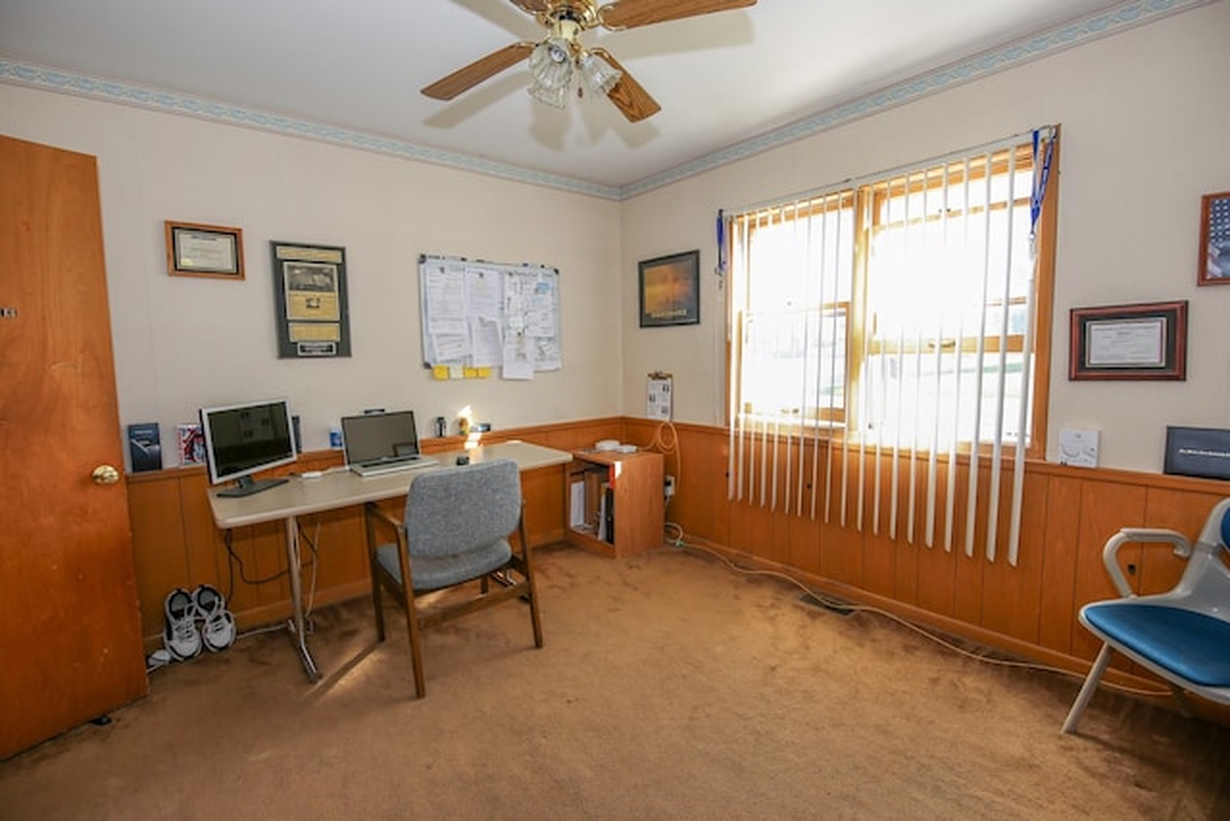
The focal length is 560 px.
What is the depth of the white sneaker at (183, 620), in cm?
251.0
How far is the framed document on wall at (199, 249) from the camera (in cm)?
261.1
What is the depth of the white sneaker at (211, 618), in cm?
259.4
